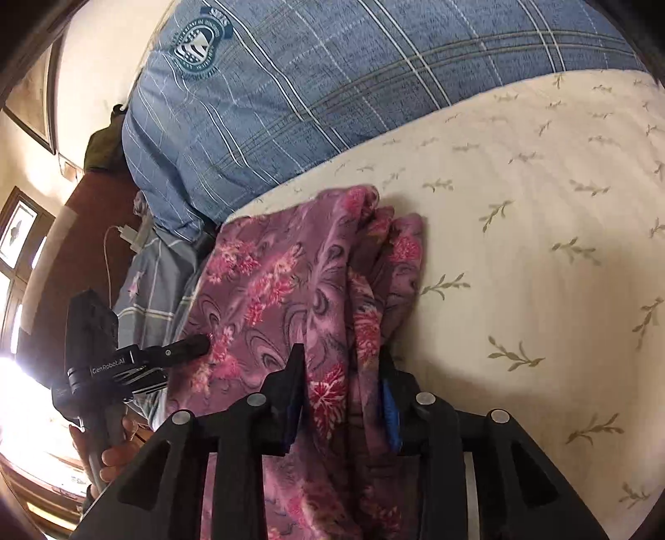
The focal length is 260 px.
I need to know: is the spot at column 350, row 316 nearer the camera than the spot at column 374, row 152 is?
yep

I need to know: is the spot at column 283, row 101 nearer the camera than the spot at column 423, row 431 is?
nope

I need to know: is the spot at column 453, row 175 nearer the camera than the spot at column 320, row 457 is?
nope

